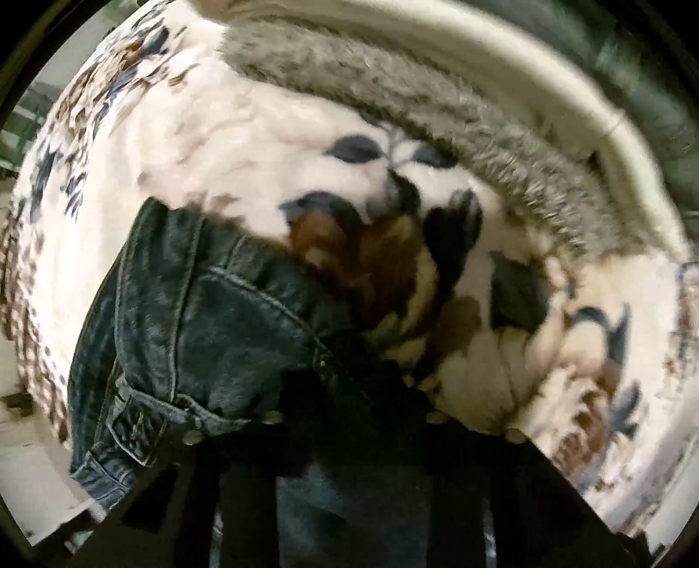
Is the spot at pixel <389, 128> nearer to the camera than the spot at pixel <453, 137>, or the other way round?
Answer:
the spot at pixel <453, 137>
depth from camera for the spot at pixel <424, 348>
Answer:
roughly 13.6 centimeters
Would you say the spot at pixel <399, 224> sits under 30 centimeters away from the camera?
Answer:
yes
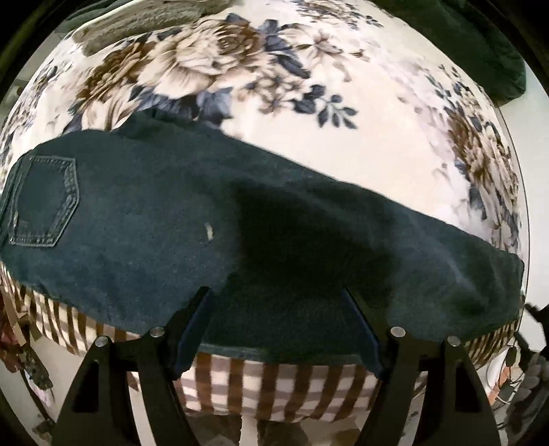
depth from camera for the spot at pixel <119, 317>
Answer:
roughly 13.4 centimeters
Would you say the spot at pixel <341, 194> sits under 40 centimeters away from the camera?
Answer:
yes
